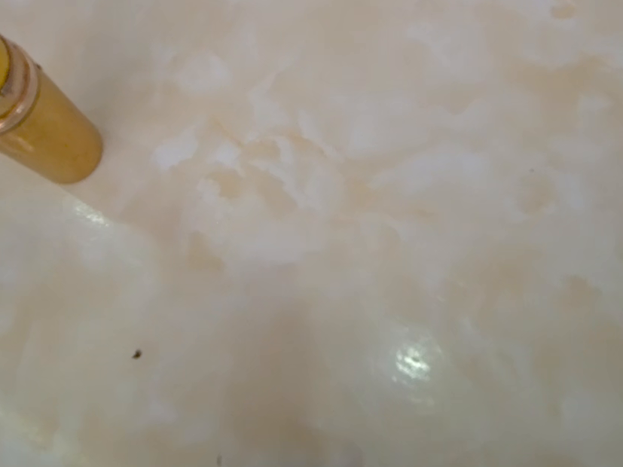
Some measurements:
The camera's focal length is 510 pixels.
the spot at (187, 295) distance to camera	12.5 cm
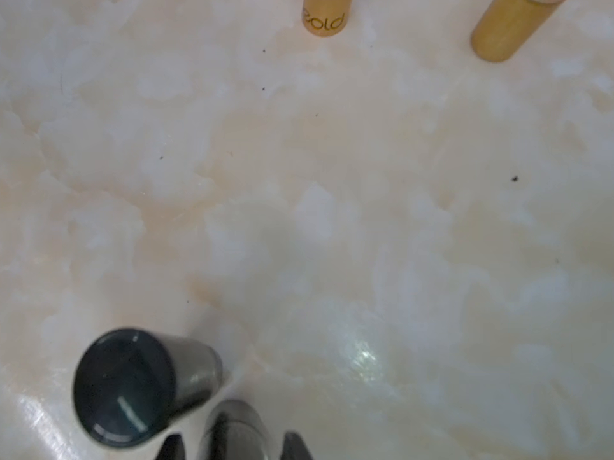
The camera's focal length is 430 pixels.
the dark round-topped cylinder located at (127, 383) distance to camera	7.2 cm
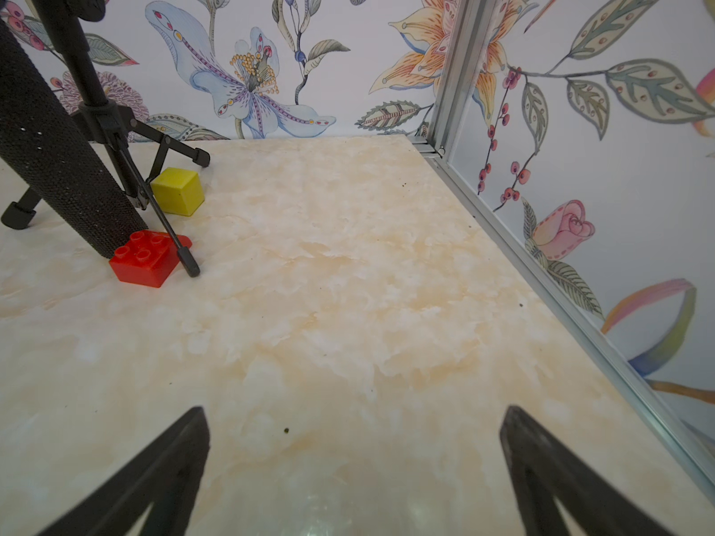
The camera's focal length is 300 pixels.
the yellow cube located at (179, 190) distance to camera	26.1 cm
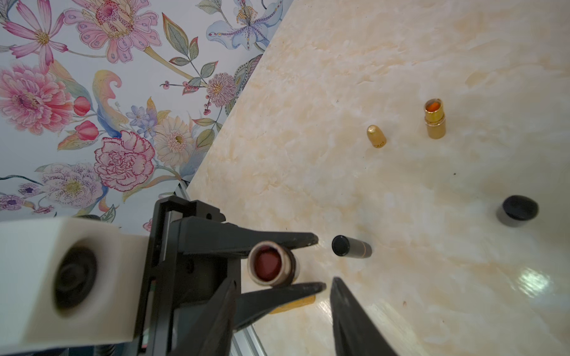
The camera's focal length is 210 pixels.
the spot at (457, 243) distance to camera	22.4 cm
